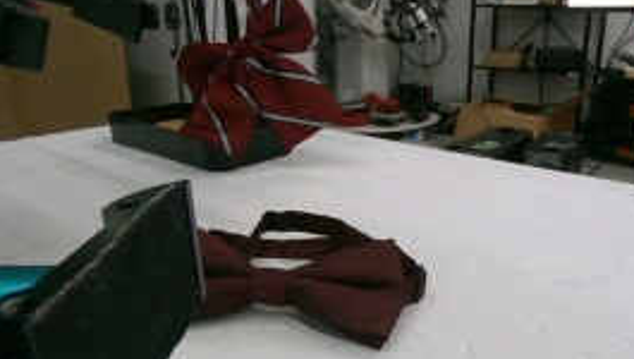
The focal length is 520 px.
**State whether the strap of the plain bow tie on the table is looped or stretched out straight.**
Looped

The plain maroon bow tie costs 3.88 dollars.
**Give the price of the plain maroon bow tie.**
The plain maroon bow tie costs 3.88 dollars.

**Depth ordering question: point [331, 75] in front of point [508, 314] relative to the camera?**
no

**What's the range from the camera to the red striped ribbon bow at [257, 77] in feet?**
1.5

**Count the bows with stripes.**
One

**What's the distance from my viewpoint to point [599, 151] in feet?**
8.7

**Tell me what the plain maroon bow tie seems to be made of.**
The plain maroon bow tie seems to be made of fabric.

